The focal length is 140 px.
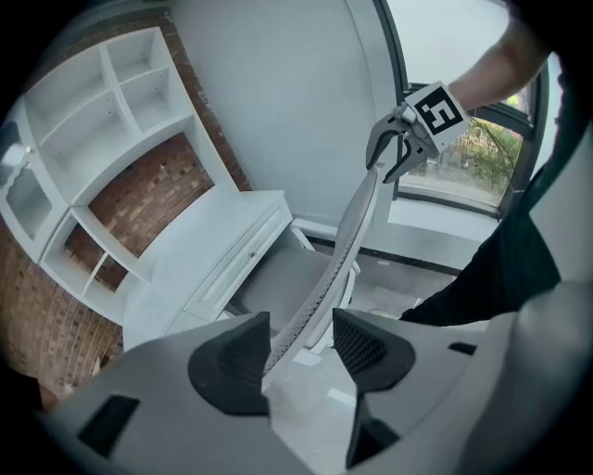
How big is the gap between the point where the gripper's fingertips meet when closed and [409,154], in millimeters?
287

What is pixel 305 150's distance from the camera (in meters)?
0.726

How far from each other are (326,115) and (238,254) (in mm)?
737

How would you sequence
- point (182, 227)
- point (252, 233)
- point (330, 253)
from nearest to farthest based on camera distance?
point (252, 233) → point (182, 227) → point (330, 253)

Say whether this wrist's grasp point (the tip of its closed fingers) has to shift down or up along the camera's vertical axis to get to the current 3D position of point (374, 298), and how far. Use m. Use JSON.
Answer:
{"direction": "down", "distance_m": 0.380}

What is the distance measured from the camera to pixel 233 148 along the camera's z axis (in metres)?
0.964

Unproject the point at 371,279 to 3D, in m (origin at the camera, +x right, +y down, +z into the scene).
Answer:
(0.564, 0.321, 0.973)

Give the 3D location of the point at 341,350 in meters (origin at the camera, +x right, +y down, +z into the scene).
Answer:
(0.036, 0.093, 0.094)

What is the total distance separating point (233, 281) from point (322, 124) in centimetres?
82.1

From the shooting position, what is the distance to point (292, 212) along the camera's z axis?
1221mm

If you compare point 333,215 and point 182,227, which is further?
point 333,215

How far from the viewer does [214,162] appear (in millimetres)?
698

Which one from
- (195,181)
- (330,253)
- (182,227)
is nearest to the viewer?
(182,227)

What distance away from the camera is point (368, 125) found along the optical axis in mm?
475

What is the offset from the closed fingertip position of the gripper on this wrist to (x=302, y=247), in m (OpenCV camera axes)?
(0.027, 0.009, 0.800)

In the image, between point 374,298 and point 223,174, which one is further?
point 374,298

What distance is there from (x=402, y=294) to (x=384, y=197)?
704mm

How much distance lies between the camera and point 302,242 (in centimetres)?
86.3

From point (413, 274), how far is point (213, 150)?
1.581m

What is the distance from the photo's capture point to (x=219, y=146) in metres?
0.887

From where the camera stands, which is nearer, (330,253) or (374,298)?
(374,298)

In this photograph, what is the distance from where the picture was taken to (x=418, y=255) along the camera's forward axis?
2.689 feet

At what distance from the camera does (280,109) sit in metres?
0.594

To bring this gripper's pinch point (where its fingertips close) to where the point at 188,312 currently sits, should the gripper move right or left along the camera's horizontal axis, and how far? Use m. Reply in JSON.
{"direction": "left", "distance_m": 0.371}

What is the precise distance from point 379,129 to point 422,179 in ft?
3.291

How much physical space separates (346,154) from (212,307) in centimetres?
90.9

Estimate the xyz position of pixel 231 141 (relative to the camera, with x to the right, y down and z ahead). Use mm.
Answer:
(-519, -759, 914)
